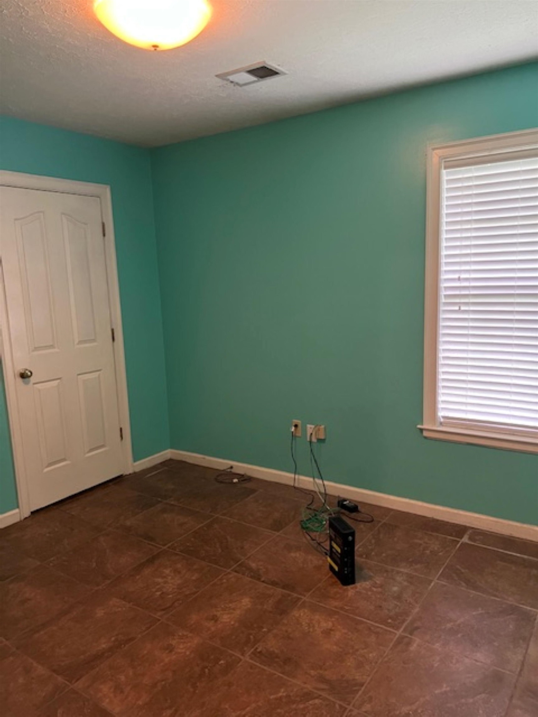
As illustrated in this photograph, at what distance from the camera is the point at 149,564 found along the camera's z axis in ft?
8.79

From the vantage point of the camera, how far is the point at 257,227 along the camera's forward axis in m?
3.49

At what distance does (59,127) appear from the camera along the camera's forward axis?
3.26 meters

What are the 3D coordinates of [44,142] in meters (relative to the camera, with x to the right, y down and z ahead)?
(-1.44, -1.39, 3.22)

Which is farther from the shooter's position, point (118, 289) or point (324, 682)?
point (118, 289)

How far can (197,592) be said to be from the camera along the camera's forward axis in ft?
7.91

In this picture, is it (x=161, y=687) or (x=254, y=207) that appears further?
(x=254, y=207)

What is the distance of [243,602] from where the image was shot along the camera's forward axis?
232 centimetres

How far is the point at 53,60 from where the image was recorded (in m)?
2.26

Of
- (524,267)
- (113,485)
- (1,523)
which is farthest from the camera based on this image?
(113,485)

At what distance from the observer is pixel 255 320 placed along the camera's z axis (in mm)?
3625

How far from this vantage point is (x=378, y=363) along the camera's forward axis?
3.13 m

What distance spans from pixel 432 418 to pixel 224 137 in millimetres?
2376

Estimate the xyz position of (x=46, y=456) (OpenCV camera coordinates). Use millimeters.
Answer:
(-1489, 658, 3359)

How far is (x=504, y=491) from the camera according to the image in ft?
9.20

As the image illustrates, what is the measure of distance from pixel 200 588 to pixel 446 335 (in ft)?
6.23

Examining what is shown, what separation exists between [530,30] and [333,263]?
1.50 meters

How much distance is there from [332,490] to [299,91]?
2486 mm

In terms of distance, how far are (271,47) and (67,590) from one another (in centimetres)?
272

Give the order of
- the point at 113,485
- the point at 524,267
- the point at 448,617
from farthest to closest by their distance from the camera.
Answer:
the point at 113,485 > the point at 524,267 > the point at 448,617

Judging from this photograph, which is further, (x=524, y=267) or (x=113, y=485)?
(x=113, y=485)

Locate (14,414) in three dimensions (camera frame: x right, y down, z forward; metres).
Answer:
(-1.60, 0.35, 3.14)

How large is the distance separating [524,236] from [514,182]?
0.29 m
